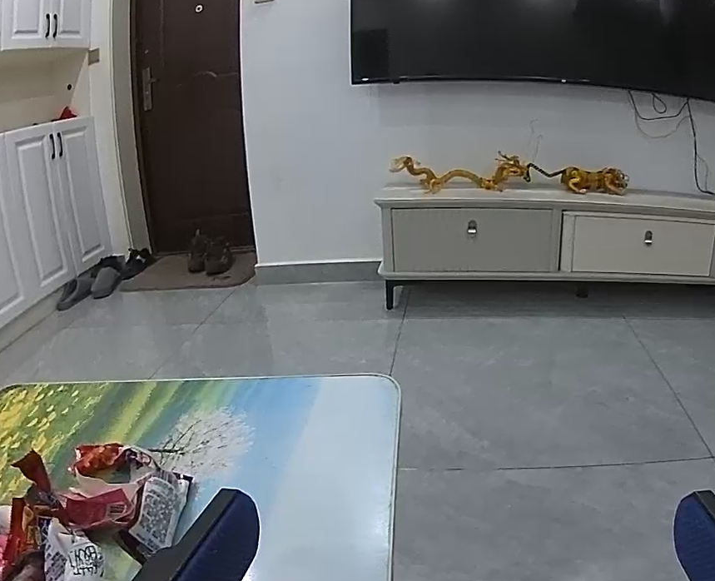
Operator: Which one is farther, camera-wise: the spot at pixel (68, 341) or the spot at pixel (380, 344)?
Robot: spot at pixel (68, 341)
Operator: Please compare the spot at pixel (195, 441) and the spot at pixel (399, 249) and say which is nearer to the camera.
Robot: spot at pixel (195, 441)
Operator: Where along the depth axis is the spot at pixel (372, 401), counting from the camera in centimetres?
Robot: 48.7
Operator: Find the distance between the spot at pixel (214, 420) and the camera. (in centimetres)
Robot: 48.5
